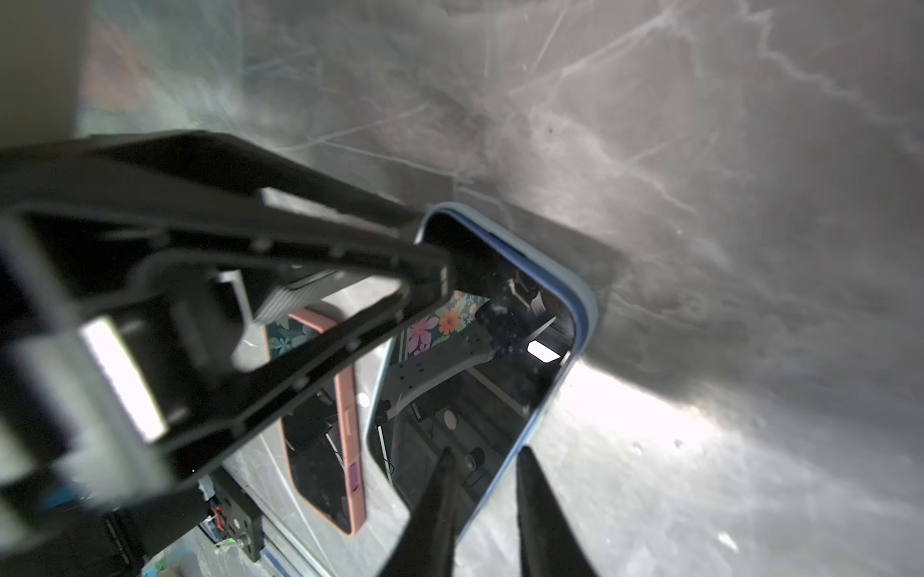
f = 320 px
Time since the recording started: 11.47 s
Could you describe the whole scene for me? A black gripper reaches in from the left over a grey, marble-patterned surface. Near its tips is a glossy dark phone-like object with a pale blue rim, and a similar one with a pink-orange rim lies beside it. Bright light reflects off the surface, and some dark equipment is visible at the lower left.
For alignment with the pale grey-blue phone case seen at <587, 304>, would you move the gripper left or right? right
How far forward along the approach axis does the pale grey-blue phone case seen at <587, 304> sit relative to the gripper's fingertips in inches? 1 in
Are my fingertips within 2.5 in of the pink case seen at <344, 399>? no
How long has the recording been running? 11.47 seconds
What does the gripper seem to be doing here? It seems to be handling or reaching for a blue-rimmed, phone-like object on a grey surface.
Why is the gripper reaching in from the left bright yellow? It isn't yellow; it's black.
